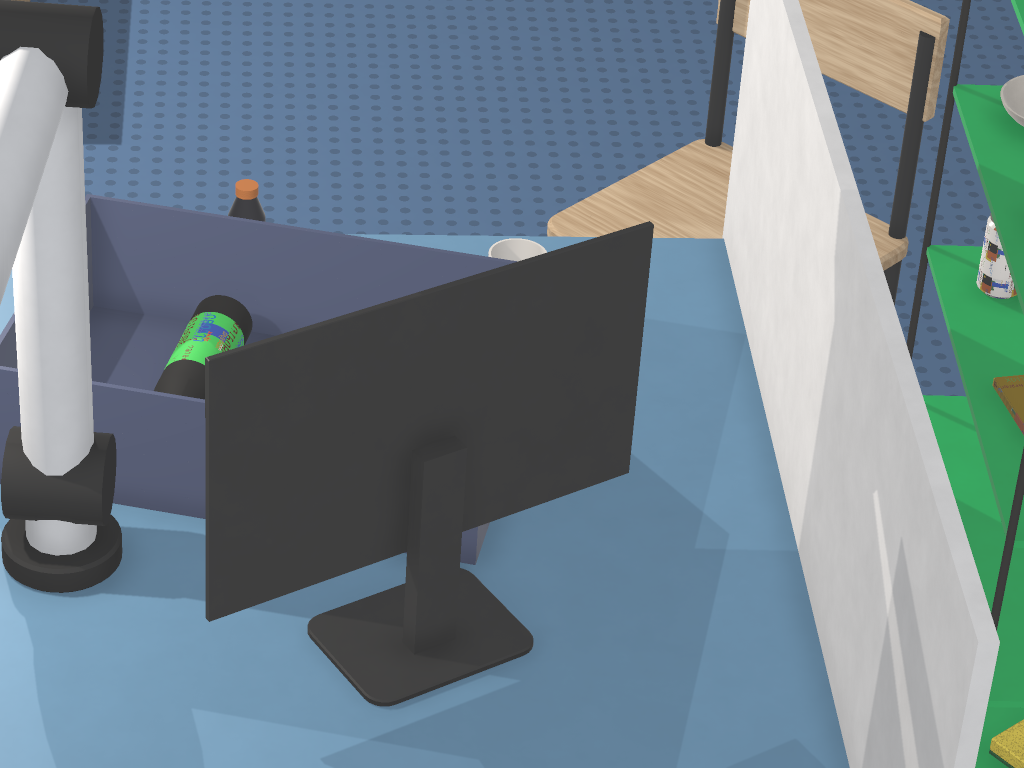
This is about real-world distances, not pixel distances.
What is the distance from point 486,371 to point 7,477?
56.9 centimetres

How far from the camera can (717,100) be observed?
15.927 feet

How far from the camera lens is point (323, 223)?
18.053 feet

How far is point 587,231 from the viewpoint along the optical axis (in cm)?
466.7

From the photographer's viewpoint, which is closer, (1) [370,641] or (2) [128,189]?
(1) [370,641]

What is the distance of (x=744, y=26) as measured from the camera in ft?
15.626

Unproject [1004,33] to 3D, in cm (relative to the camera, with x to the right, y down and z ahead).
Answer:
(104.0, -74.0, 627.4)

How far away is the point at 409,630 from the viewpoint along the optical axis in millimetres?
3335

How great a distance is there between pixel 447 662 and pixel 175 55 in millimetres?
2890

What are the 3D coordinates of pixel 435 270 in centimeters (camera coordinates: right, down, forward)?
(-9.7, -14.3, 375.1)

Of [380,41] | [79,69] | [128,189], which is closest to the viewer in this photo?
[79,69]

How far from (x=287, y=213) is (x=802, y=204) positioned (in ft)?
6.969

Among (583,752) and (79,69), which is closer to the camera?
(79,69)

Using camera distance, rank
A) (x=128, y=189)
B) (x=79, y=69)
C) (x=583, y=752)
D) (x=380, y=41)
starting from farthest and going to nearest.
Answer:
(x=380, y=41) → (x=128, y=189) → (x=583, y=752) → (x=79, y=69)

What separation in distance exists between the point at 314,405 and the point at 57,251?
0.330 metres

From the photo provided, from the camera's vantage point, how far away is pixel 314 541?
10.481 feet

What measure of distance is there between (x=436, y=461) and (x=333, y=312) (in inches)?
26.06

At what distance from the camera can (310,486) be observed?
10.327ft

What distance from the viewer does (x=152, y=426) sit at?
136.80 inches

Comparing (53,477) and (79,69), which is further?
(53,477)

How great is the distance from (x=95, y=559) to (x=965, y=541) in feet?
3.571

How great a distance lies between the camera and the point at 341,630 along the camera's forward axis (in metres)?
3.369

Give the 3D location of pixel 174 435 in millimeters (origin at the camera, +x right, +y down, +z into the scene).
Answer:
(-395, 60, 3476)
